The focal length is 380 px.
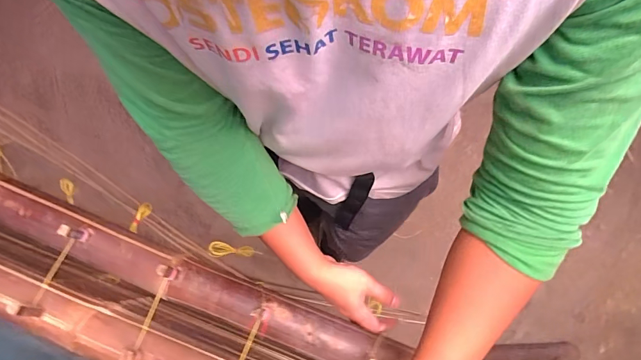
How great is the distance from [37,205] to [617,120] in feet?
2.394

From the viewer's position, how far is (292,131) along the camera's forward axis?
0.433m

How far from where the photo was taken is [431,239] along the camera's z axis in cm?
148.3

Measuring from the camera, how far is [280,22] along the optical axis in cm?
26.4

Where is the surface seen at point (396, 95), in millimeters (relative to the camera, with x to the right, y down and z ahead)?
(62, -69, 310)

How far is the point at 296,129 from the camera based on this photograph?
0.424m

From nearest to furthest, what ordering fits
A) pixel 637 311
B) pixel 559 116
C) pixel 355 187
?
pixel 559 116 → pixel 355 187 → pixel 637 311

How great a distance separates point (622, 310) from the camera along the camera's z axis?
1466 mm

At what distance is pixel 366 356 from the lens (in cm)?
54.6

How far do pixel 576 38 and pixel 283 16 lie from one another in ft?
0.605

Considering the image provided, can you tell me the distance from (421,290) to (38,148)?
5.347 ft

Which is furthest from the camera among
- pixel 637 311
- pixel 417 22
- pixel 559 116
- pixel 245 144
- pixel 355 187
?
pixel 637 311

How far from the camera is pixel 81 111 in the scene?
1697 mm

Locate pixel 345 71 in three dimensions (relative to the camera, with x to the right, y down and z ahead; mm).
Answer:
(21, -88, 312)

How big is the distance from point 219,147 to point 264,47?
179 mm

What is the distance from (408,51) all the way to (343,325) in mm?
432

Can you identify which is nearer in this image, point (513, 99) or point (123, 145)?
point (513, 99)

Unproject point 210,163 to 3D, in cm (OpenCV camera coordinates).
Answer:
(-12.1, -1.8, 42.5)

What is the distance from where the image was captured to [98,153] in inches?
62.91

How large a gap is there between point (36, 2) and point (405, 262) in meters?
2.072

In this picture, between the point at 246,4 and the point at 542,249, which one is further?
the point at 542,249

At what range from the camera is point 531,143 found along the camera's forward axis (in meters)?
0.297

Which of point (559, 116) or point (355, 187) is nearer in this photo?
point (559, 116)
